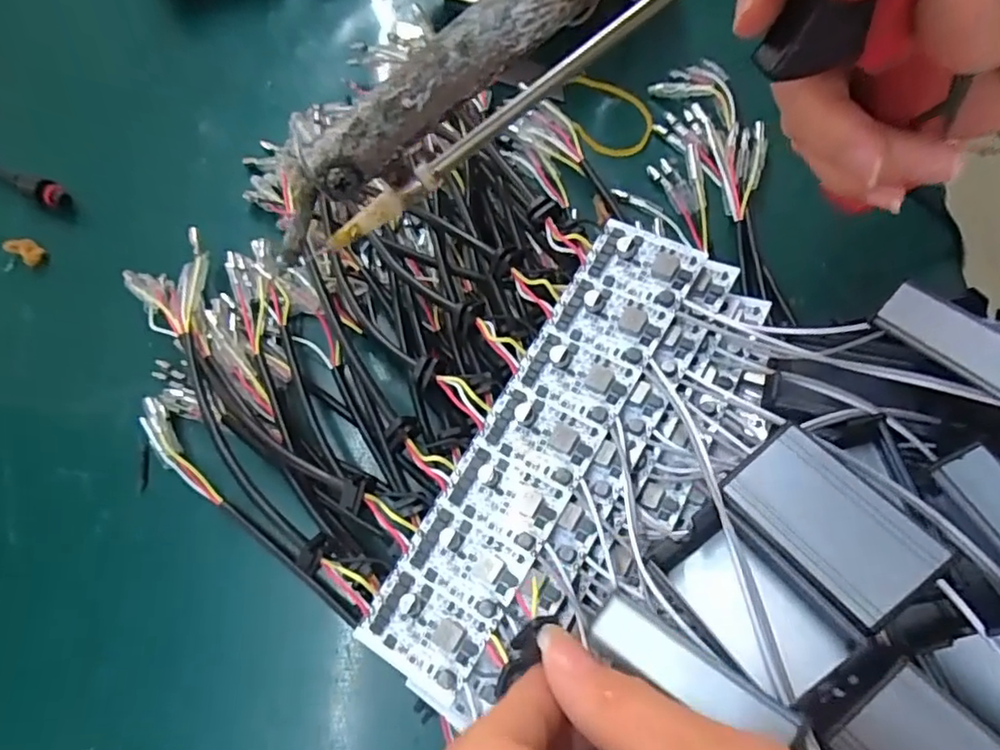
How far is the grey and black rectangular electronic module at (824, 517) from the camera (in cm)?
17.0
